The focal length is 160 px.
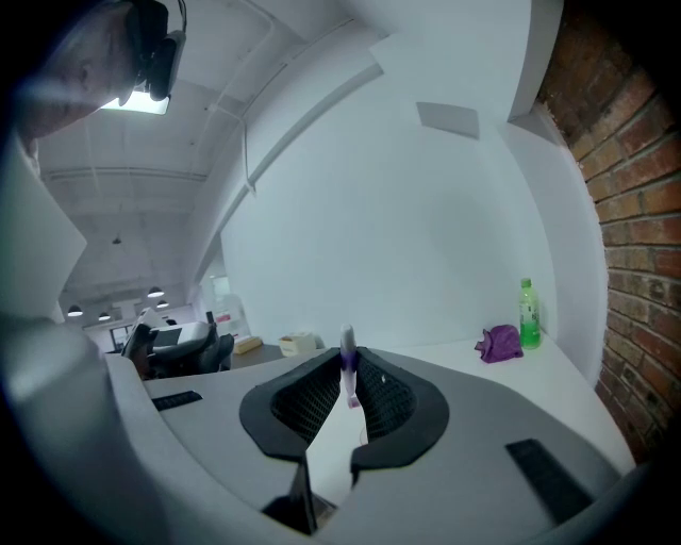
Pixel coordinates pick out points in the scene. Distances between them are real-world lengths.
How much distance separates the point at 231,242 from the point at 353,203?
1.384 m

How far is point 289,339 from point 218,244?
1932 millimetres

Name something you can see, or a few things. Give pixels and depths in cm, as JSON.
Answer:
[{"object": "toothbrush", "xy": [348, 366], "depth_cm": 9.7}]

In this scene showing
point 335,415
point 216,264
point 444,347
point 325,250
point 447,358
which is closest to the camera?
point 335,415

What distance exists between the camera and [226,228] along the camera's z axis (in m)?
1.443

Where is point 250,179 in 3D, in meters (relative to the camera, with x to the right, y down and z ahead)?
(-0.752, -0.722, 1.042)

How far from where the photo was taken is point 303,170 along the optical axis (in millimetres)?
789

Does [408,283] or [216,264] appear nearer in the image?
[408,283]

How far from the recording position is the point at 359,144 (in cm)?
60.9

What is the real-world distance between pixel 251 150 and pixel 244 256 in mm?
893

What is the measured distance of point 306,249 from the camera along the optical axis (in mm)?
822

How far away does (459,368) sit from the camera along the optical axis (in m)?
0.356

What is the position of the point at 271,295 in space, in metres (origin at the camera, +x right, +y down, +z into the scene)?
(-0.519, 0.168, 1.045)

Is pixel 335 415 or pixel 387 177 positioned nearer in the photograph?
pixel 335 415

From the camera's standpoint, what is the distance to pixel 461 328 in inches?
18.82

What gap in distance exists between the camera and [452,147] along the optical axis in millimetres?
418

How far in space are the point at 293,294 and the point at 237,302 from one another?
0.842 metres

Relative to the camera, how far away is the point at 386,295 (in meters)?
0.620
